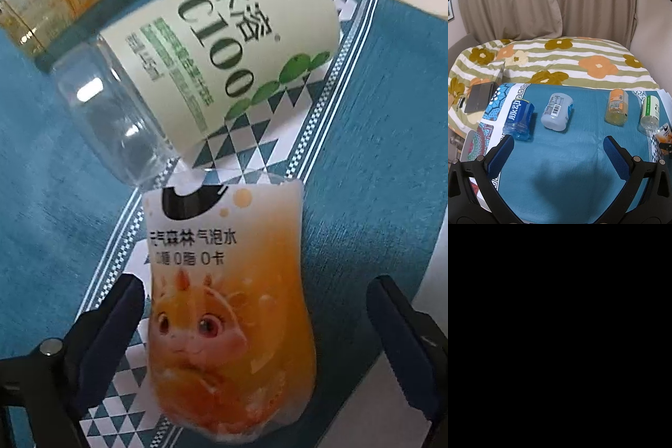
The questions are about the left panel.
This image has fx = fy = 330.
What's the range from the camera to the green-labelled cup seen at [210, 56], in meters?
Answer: 0.097 meters
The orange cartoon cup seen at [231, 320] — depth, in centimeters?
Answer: 8.7 centimeters
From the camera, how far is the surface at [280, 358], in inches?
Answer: 3.5 inches
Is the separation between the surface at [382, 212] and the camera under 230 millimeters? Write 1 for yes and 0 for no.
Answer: 1
